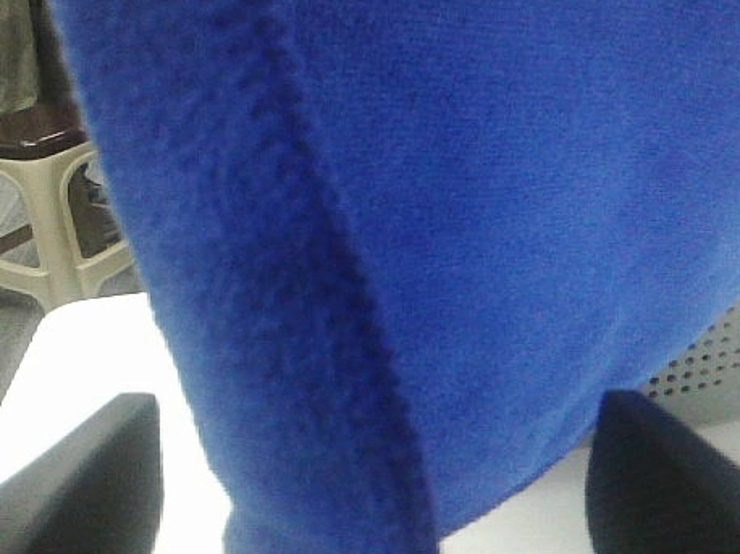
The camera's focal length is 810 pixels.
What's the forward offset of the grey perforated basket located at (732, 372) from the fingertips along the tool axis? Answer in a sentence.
The approach-axis offset between the TCP and the grey perforated basket located at (732, 372) is 11.4 in.
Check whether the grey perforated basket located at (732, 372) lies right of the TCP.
Yes
